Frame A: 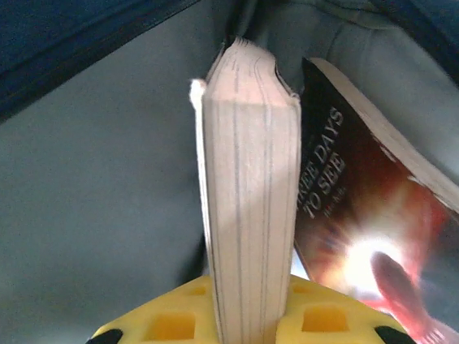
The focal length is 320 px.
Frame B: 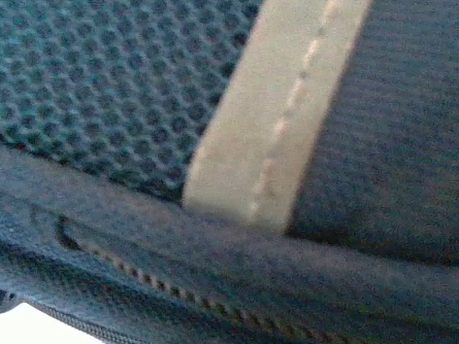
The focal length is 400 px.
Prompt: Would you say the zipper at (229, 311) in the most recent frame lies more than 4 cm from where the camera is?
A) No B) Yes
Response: B)

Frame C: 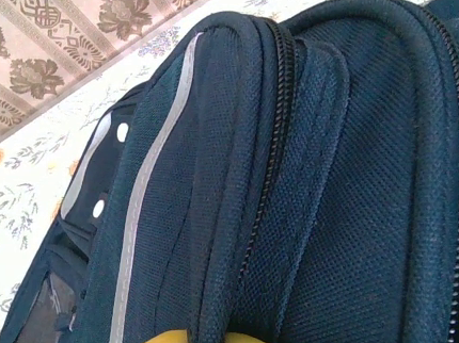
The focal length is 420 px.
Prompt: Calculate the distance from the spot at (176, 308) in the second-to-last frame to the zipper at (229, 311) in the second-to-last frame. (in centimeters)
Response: 1.1 cm.

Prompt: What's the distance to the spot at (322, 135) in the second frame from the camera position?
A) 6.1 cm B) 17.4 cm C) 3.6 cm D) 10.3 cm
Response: A)

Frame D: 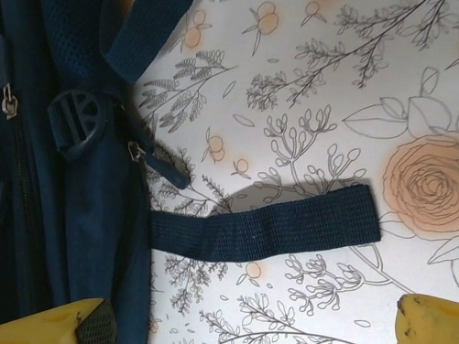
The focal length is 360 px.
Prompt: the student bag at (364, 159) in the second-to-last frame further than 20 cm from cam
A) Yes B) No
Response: B)

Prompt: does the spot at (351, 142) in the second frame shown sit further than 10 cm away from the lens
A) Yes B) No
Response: B)

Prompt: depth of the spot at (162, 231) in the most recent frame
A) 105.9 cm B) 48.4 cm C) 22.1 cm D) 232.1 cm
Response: C)

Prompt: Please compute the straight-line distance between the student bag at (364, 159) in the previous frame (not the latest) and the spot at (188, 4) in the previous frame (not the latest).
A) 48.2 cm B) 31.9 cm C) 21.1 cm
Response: A)

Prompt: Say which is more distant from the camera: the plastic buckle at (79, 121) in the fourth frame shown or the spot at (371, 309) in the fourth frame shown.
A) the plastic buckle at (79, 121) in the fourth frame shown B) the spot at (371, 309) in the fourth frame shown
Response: A)

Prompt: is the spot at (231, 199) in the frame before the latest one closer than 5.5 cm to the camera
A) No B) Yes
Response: A)

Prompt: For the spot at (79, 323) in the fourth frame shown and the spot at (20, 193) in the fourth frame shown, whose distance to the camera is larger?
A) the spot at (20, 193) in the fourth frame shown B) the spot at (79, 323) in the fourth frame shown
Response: A)

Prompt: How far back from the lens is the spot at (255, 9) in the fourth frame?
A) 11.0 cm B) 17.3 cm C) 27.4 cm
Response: B)

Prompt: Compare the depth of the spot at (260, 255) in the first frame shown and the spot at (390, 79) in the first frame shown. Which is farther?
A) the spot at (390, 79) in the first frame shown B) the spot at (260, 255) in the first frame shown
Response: A)

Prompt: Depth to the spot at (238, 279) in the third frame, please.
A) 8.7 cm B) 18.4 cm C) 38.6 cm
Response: A)

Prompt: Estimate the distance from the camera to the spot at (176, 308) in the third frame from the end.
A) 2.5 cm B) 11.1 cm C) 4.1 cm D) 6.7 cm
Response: D)

